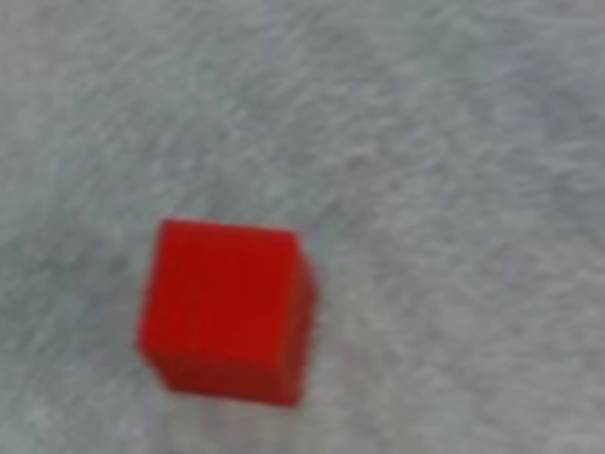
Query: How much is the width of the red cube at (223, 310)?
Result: 0.049 meters.
